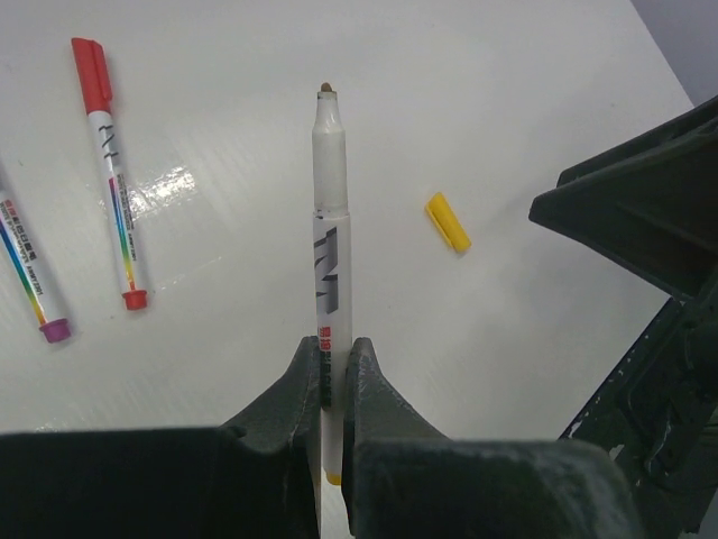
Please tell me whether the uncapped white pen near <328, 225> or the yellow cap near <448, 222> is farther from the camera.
yellow cap
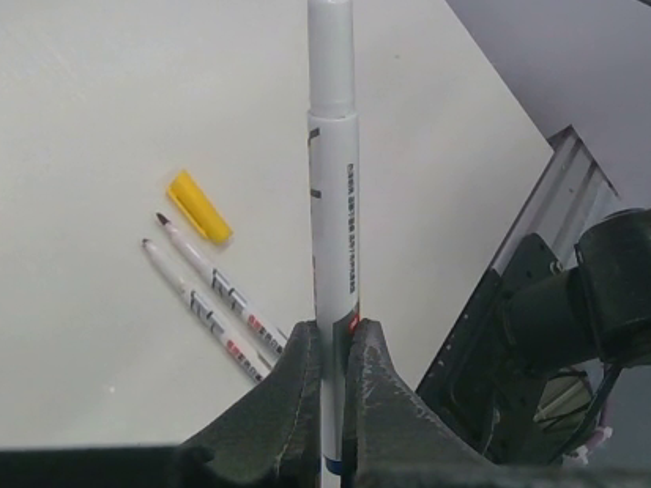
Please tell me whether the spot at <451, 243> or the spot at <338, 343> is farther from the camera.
spot at <451, 243>
